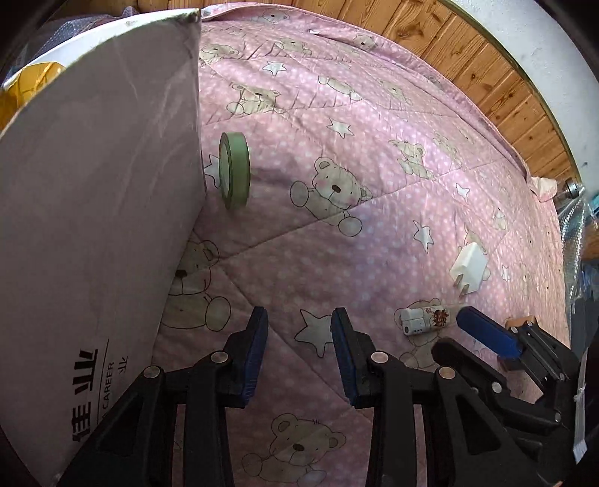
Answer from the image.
the green tape roll at pixel x=235, y=171 depth from viewpoint: 4.6 inches
d(the green tape roll at pixel x=235, y=171, the pink quilt at pixel x=374, y=209): 4.5 inches
the pink quilt at pixel x=374, y=209 z-depth: 7.0 inches
sensor-to-spot at pixel x=304, y=229 distance: 6.1 inches
